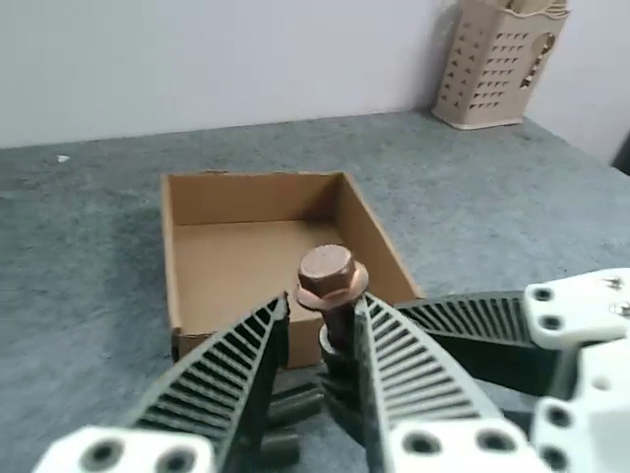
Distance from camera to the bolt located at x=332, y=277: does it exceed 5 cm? yep
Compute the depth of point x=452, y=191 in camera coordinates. The depth is 49.9 cm.
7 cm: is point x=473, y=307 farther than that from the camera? yep
